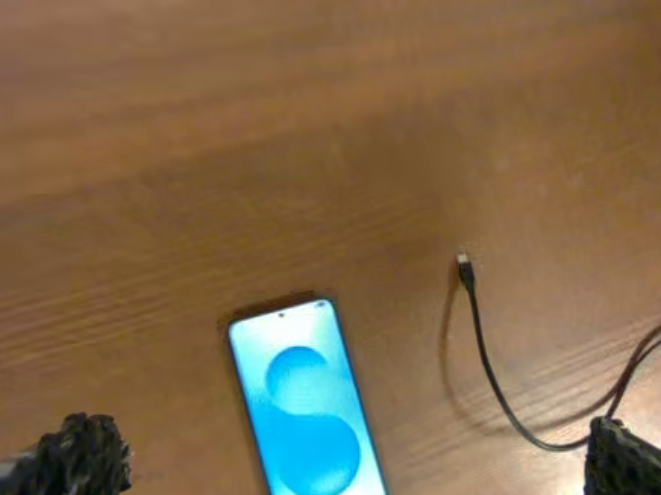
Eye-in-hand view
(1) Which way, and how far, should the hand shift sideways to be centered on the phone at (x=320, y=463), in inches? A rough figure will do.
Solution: left: 1 inch
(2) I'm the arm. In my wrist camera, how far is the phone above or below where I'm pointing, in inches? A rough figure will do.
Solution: down: 7 inches
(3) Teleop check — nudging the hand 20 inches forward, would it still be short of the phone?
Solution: no
